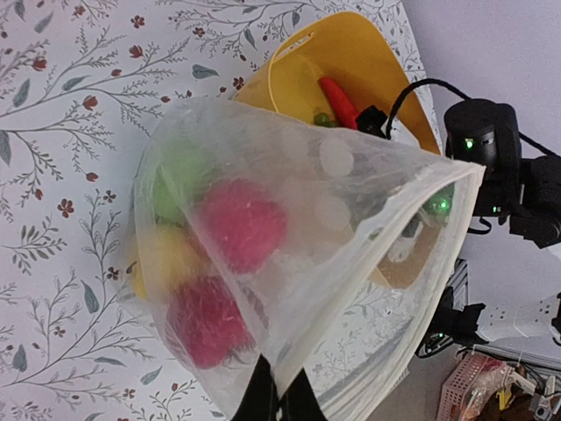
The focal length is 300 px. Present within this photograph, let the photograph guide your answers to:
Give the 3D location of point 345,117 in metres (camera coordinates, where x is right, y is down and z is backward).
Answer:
(0.095, -0.126, -0.400)

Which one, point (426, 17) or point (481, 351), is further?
point (481, 351)

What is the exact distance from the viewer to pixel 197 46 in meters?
0.304

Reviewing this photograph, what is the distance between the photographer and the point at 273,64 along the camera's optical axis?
35.3 centimetres

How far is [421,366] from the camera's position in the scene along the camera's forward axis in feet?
1.936

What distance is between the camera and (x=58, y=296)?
226 mm

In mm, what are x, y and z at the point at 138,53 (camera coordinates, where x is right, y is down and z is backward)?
(-149, -164, -267)

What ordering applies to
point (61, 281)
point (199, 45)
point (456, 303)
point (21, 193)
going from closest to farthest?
point (21, 193) < point (61, 281) < point (199, 45) < point (456, 303)

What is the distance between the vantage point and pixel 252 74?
0.344 metres

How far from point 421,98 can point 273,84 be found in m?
0.398

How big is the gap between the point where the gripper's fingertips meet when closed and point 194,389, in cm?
28.3

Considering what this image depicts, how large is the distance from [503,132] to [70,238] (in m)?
0.401

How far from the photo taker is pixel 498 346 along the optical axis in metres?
0.668

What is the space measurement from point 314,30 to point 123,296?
1.130 ft

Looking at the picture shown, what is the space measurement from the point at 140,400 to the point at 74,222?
0.683 feet

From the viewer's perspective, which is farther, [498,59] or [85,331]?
[498,59]

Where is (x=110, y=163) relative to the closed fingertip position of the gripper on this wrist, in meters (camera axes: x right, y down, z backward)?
(-0.164, -0.094, -0.164)

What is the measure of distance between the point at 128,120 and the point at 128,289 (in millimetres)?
170

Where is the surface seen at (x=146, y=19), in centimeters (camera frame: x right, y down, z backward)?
(-14.7, -20.9, -26.8)

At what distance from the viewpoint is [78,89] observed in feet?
0.771

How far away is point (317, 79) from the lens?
0.396 m

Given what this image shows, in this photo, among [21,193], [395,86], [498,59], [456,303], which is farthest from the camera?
[456,303]

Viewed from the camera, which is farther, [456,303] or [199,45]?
[456,303]

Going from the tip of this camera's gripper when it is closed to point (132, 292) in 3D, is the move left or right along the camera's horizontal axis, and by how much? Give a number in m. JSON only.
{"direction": "left", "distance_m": 0.146}

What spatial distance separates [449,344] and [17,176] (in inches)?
34.80

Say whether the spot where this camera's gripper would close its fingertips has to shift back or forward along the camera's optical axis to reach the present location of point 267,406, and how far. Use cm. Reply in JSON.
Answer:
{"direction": "back", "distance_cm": 3.3}

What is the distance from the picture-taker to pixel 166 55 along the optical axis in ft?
0.934
